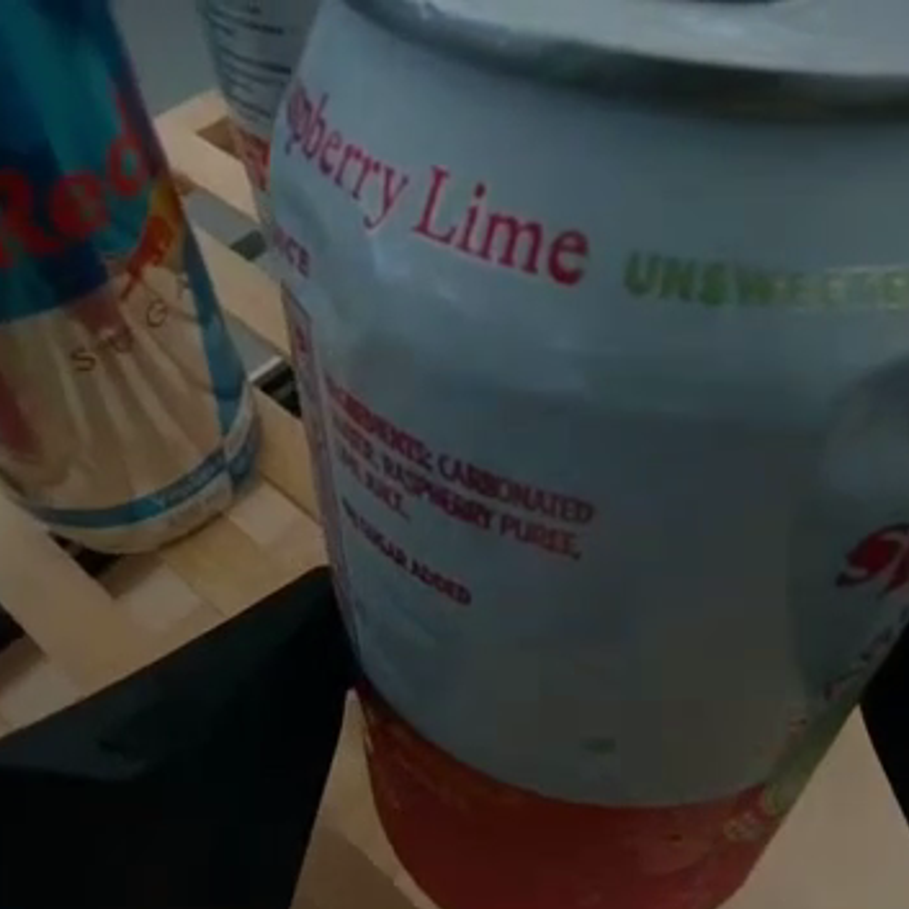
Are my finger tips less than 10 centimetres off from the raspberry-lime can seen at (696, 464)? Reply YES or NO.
YES.
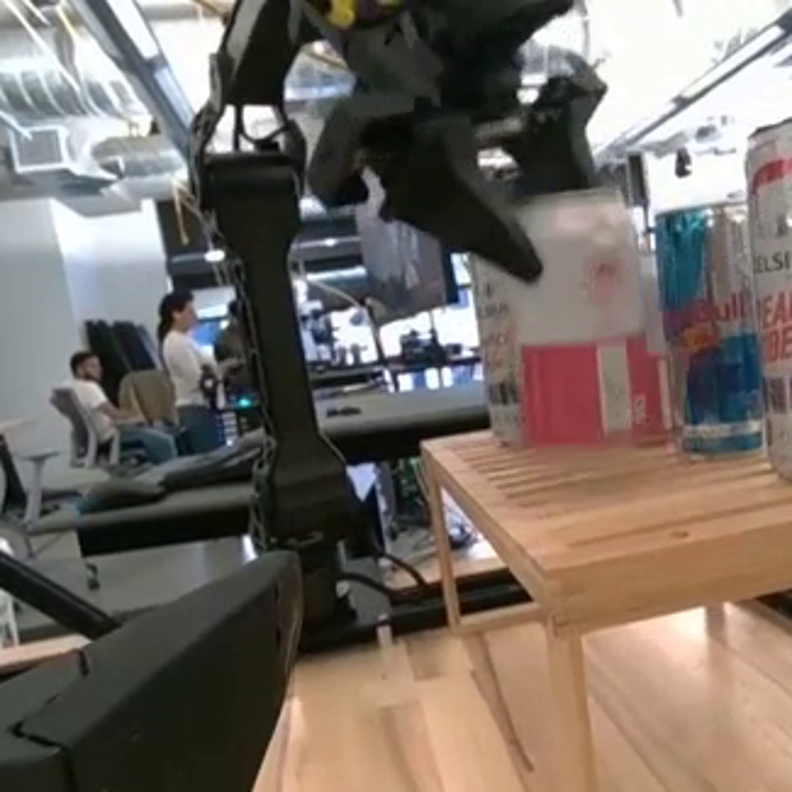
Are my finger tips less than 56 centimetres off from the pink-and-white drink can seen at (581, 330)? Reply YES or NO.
YES.
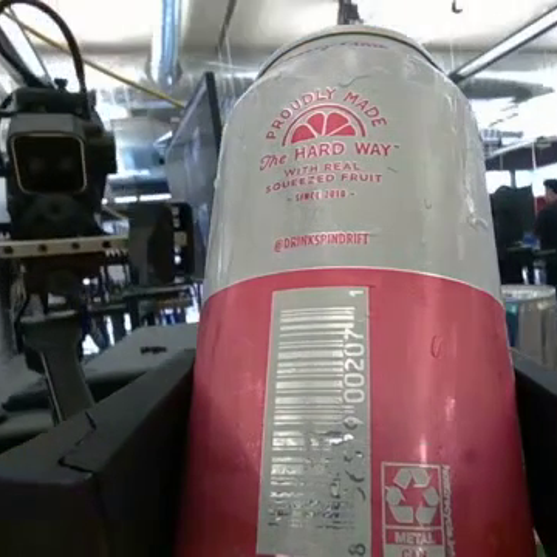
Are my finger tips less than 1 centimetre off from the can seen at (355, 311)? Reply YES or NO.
NO.
